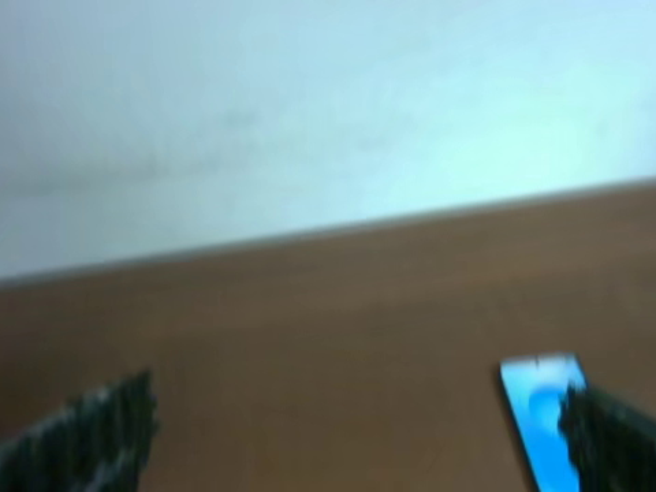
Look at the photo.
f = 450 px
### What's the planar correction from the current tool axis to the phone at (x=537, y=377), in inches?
6.0 inches to the right, then 8.0 inches down

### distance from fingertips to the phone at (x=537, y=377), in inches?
13.5 inches

